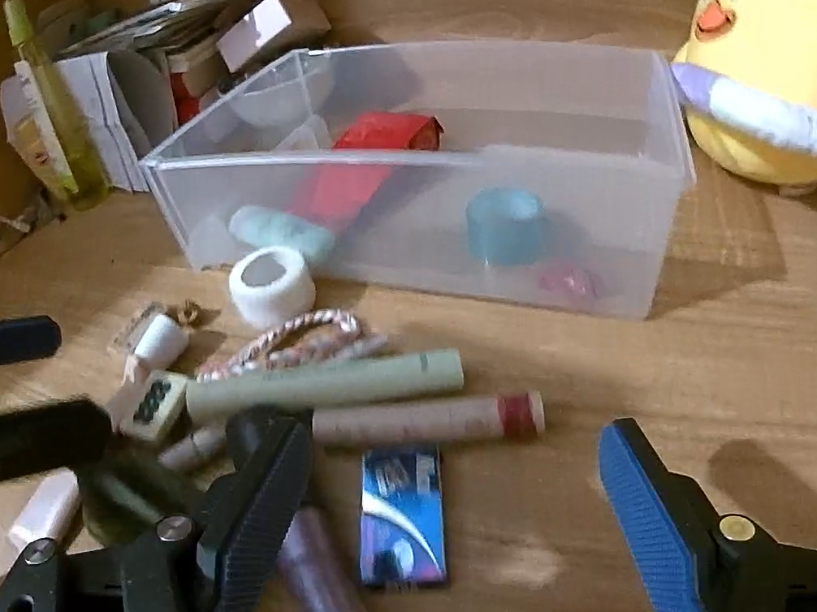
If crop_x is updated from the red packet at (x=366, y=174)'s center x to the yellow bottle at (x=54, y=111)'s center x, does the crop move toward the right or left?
left
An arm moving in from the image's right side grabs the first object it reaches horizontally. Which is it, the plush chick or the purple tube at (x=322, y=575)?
the plush chick
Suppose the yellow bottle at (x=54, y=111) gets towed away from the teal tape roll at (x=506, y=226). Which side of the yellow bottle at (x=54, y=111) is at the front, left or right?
left
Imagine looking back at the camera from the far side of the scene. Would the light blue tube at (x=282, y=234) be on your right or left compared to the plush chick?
right
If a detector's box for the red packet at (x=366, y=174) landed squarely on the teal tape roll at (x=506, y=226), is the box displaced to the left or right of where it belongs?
right
